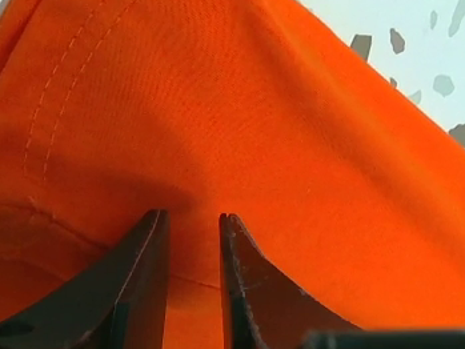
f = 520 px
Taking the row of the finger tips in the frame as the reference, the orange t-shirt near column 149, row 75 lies above it.
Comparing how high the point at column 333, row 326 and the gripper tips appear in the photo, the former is lower.
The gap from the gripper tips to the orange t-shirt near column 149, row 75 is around 4.3 centimetres.
